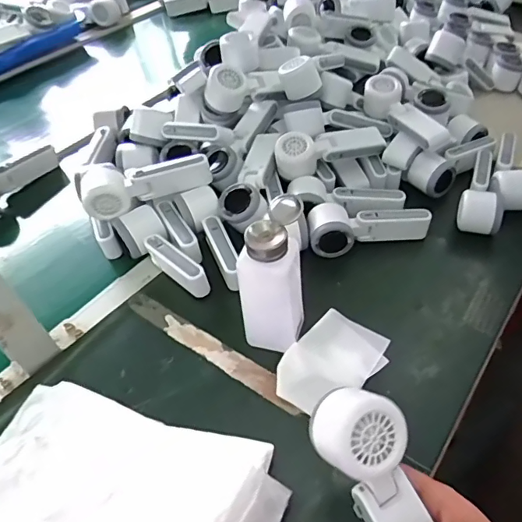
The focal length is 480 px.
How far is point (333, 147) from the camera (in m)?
0.676
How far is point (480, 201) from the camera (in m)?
0.683
